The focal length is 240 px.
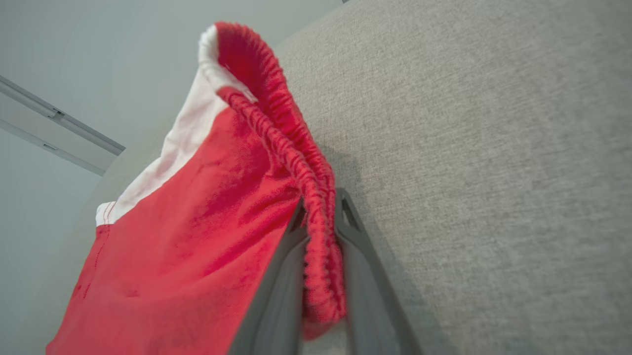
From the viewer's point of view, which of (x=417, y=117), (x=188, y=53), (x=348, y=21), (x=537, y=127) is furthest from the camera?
(x=188, y=53)

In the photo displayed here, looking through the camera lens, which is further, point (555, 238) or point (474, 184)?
point (474, 184)

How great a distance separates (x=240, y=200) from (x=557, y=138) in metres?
0.15

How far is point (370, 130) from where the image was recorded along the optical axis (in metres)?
0.14

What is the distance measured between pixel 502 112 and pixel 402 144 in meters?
0.04

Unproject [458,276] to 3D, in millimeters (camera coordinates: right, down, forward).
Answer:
(53, 37, 89)

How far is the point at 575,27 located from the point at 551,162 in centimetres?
7.6

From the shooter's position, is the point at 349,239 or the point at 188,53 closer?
the point at 349,239

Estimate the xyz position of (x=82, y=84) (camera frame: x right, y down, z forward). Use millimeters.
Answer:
(-663, -265, 664)

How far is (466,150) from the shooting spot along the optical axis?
0.11 meters

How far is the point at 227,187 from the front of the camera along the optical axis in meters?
0.14

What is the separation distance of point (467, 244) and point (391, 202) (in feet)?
0.11

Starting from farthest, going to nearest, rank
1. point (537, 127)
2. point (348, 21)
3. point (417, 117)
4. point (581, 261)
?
point (348, 21) > point (417, 117) > point (537, 127) > point (581, 261)

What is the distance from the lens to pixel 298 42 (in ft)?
0.86

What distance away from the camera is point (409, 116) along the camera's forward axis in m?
0.13

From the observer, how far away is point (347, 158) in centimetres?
13.9

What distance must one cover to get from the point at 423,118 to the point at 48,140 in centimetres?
107.3

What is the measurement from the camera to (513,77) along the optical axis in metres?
0.11

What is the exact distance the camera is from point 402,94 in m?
0.14

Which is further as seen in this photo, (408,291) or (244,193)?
(244,193)

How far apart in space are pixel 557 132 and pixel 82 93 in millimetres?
1010

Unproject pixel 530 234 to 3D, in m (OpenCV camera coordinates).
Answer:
(0.076, 0.020, 0.083)

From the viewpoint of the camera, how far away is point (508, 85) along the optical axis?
111mm
